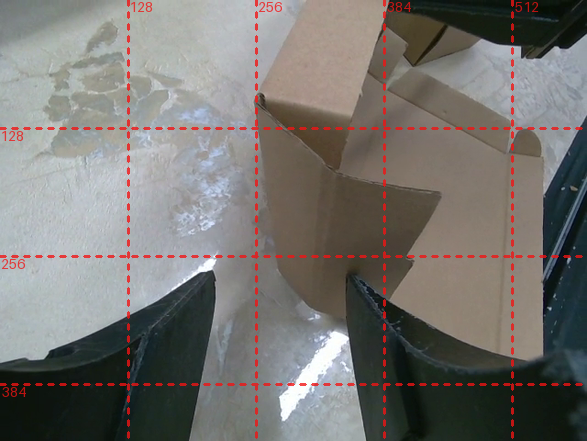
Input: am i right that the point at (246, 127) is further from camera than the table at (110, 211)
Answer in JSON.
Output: {"estimate": true}
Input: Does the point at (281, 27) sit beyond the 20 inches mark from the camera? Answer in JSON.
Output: {"estimate": false}
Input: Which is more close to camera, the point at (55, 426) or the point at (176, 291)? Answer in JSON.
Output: {"estimate": "point at (55, 426)"}
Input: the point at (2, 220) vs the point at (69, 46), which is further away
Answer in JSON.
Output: {"estimate": "point at (69, 46)"}
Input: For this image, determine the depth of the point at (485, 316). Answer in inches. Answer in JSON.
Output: {"estimate_in": 9.7}
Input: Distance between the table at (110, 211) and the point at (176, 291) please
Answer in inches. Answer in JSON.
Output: {"estimate_in": 4.4}
